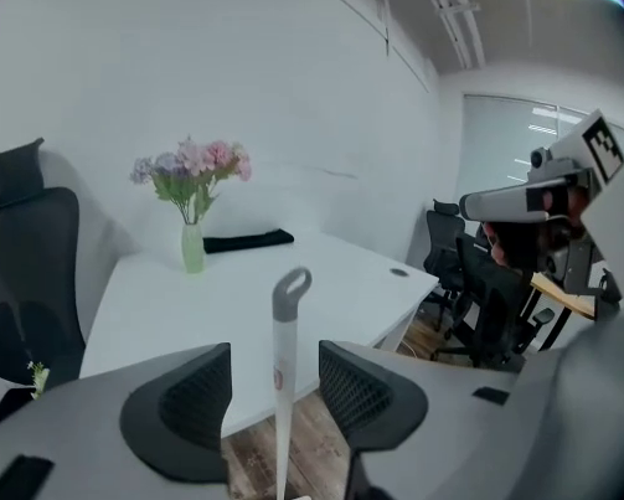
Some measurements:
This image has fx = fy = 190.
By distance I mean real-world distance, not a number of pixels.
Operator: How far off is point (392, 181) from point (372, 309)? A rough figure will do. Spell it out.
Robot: one hundred thirty centimetres
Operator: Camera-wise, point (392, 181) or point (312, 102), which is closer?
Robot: point (312, 102)
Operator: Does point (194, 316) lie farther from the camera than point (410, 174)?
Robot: no
